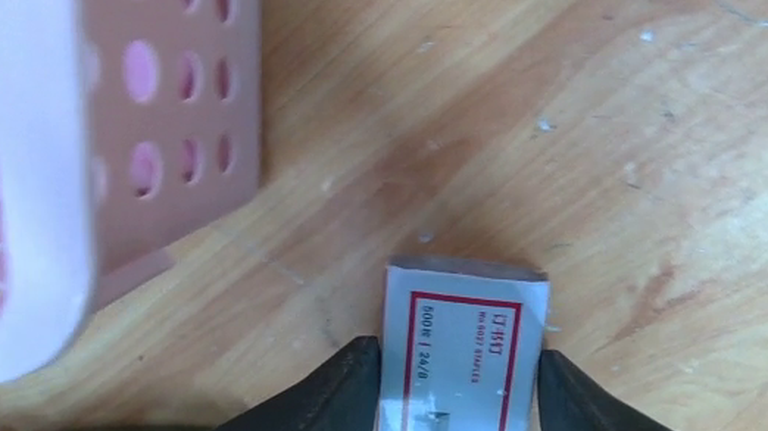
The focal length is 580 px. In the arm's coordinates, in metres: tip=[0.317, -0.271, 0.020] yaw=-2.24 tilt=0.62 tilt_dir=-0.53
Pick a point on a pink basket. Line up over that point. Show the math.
Pink basket: at (156, 88)
Going straight down, the gripper lands at: (456, 356)
Error right in the picture ≈ -0.043 m
Error up in the picture ≈ 0.061 m
Picture right, in the arm's axes = (cos(yaw), sin(yaw)) = (cos(-2.24), sin(-2.24)) = (-0.620, -0.784)
Picture up, in the arm's axes = (-sin(yaw), cos(yaw)) = (0.784, -0.620)
Move = error right × picture right + error up × picture up = -0.043 × (-0.620, -0.784) + 0.061 × (0.784, -0.620) = (0.074, -0.004) m
New position = tip + move = (0.317, -0.271) + (0.074, -0.004) = (0.391, -0.275) m
Distance to move = √(0.074² + (-0.004)²) = 0.074 m
Lined up before moving (within 0.02 m)? 0.074 ≥ 0.02, so no
